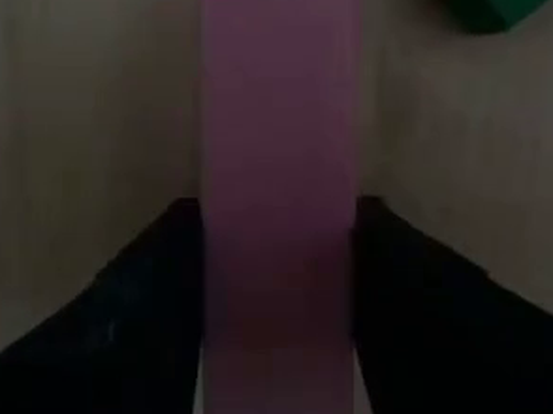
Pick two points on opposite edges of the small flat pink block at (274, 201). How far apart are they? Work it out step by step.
Real size: about 2.3 cm
Opposite edges: (200, 201), (356, 201)
Size in the image = 356 - 200 = 156 px
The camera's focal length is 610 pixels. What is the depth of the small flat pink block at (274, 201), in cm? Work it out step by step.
Depth = focal length * real size / size in the image = 610 * 2.3 / 156 = 9.0 cm
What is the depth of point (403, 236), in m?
0.09
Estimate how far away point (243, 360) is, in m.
0.09
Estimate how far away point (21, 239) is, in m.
0.11
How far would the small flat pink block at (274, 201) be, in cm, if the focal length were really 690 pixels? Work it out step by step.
Depth = focal length * real size / size in the image = 690 * 2.3 / 156 = 10.2 cm
